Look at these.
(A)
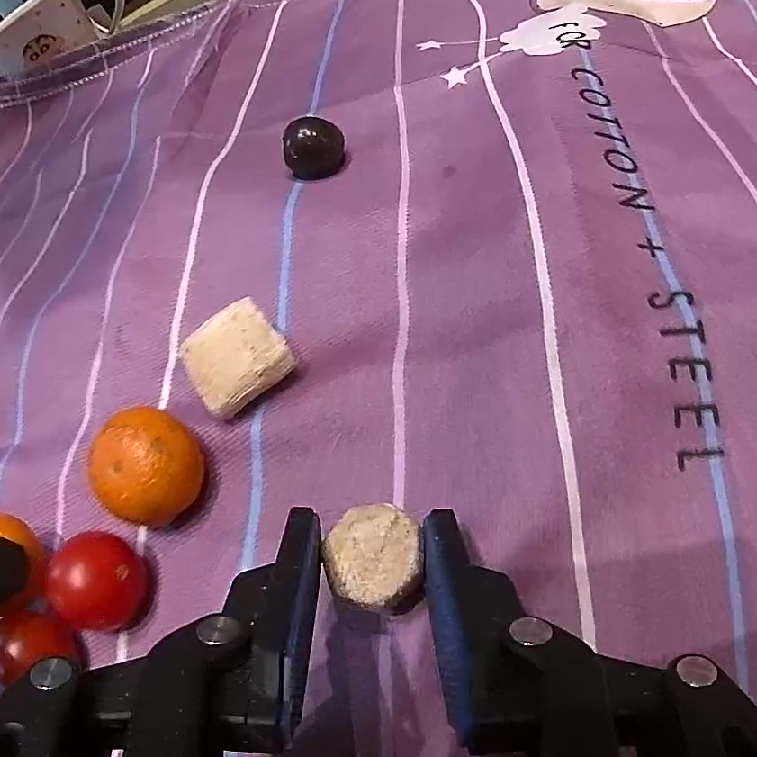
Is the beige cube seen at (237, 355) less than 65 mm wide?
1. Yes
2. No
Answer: 1. Yes
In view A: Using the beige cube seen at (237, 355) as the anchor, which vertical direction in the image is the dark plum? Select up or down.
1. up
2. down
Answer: 1. up
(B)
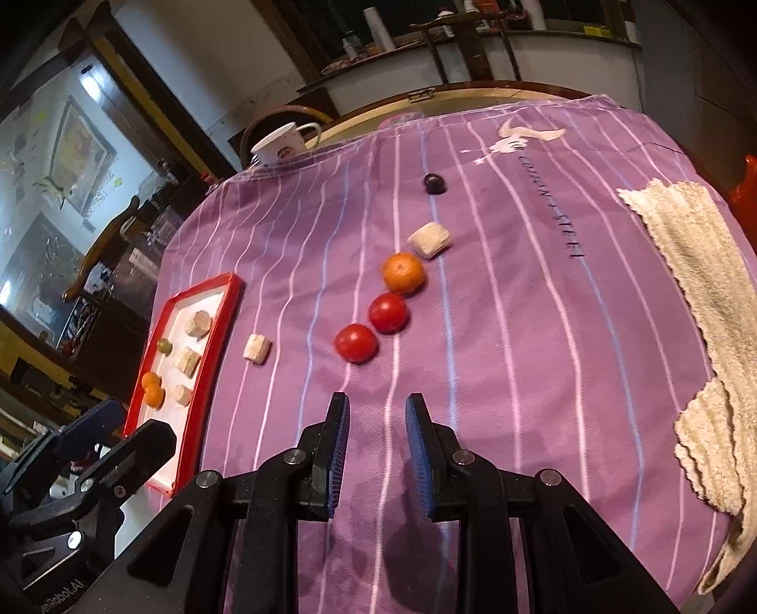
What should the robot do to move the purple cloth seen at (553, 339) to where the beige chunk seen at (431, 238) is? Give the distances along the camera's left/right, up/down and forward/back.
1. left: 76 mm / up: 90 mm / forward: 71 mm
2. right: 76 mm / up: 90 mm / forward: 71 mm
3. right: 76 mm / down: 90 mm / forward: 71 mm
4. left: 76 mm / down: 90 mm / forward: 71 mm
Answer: 1. left: 76 mm / up: 90 mm / forward: 71 mm
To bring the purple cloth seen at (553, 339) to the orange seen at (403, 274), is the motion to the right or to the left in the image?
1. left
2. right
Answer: 1. left
